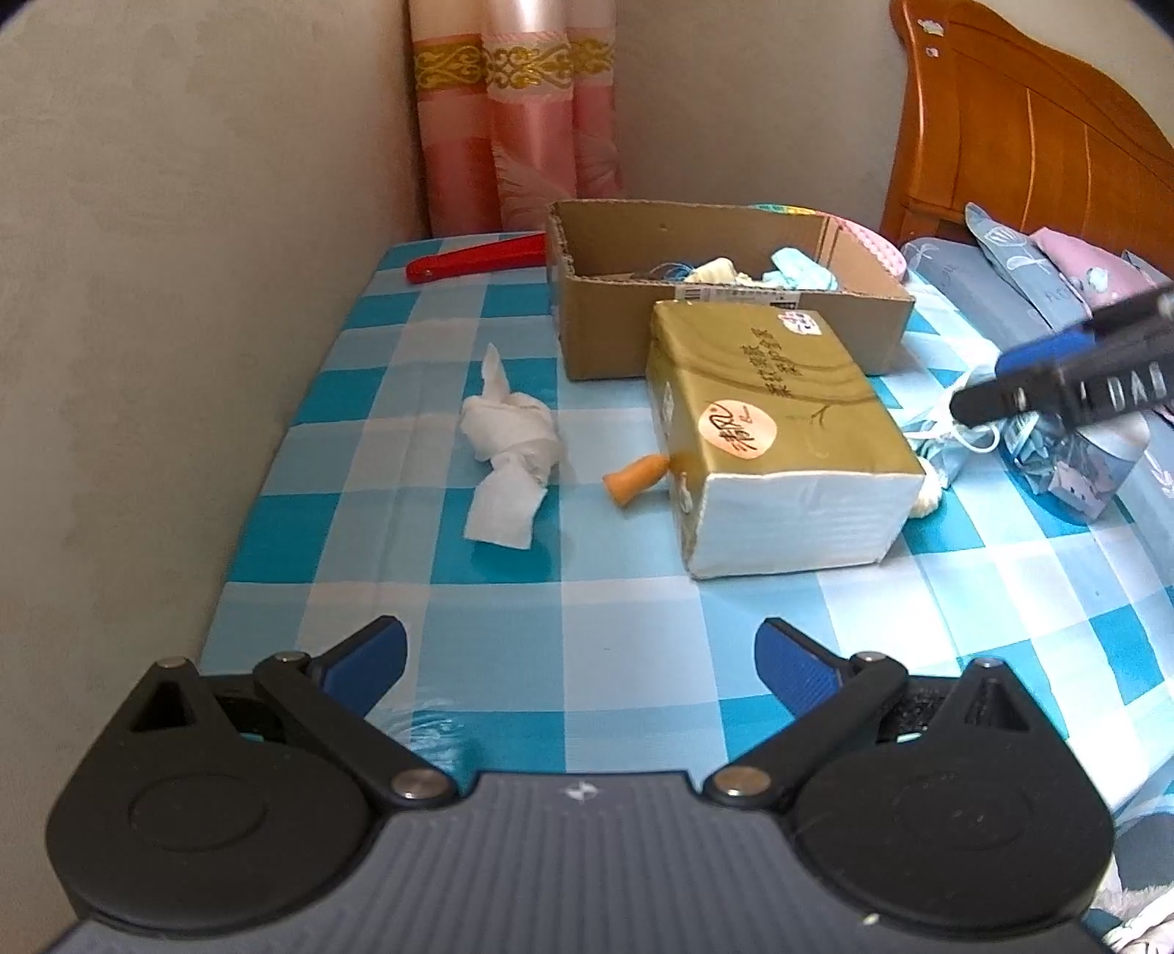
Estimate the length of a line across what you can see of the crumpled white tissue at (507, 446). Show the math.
True span: about 4.2 cm
Edges: (472, 448), (561, 445)
Span in the image = sqrt((561 - 472)^2 + (448 - 445)^2) = 89 px
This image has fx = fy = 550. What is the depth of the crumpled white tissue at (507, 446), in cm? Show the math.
Depth = focal length * true span / span in the image = 550 * 4.2 / 89 = 26.0 cm
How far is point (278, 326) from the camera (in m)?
0.281
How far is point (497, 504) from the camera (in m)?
0.223
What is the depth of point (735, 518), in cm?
19.5
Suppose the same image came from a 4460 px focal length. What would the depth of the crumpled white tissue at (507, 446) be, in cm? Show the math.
Depth = focal length * true span / span in the image = 4460 * 4.2 / 89 = 210.5 cm
